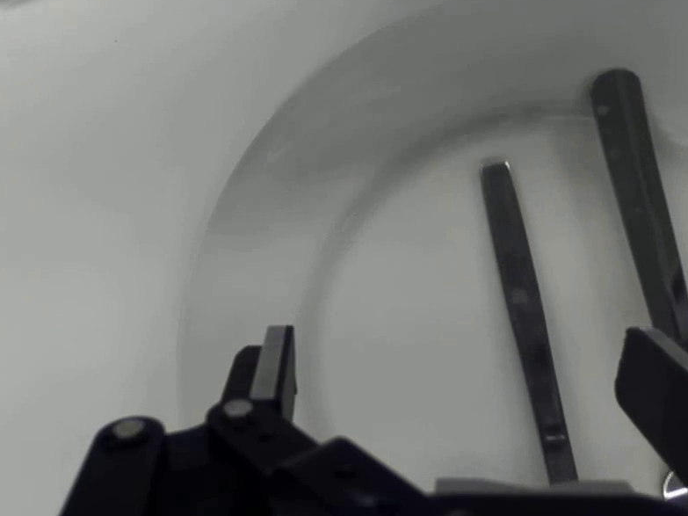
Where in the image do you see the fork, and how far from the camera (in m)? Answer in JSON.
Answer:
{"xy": [633, 182], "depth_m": 0.199}

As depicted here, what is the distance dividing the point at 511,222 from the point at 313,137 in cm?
7.6

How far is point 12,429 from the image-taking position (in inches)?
9.17

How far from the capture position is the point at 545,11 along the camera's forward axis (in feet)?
0.675

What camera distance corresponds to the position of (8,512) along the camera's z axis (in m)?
0.231

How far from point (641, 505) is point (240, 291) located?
15.1cm

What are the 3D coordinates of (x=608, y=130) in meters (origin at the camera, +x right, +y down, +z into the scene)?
(0.087, -0.042, 0.201)

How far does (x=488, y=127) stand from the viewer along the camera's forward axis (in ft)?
0.709

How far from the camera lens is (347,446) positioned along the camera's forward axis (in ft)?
0.317

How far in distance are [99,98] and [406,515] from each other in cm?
21.5

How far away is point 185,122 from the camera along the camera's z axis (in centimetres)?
23.6

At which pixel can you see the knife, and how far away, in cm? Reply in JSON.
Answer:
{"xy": [524, 296], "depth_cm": 20.9}

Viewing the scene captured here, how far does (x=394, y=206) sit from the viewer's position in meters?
0.219

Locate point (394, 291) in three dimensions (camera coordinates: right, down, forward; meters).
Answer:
(0.018, 0.012, 0.216)

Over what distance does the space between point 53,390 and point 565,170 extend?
209 mm

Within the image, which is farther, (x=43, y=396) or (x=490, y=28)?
(x=43, y=396)

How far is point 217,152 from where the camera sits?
0.766 feet
